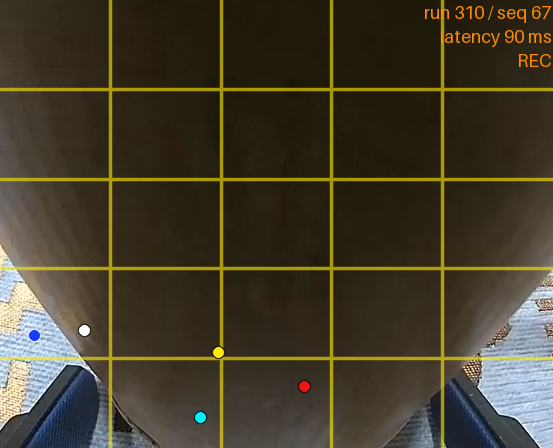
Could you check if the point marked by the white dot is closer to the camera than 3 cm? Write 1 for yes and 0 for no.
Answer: 0
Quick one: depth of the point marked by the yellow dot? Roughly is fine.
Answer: Estimated at 6 cm.
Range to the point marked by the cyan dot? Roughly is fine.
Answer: Roughly 7 cm.
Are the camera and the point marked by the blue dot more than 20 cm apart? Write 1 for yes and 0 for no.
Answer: 0
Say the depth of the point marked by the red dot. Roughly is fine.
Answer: The camera is 6 cm from the point marked by the red dot.
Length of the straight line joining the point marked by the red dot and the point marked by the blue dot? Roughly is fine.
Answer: They're about 10 cm apart.
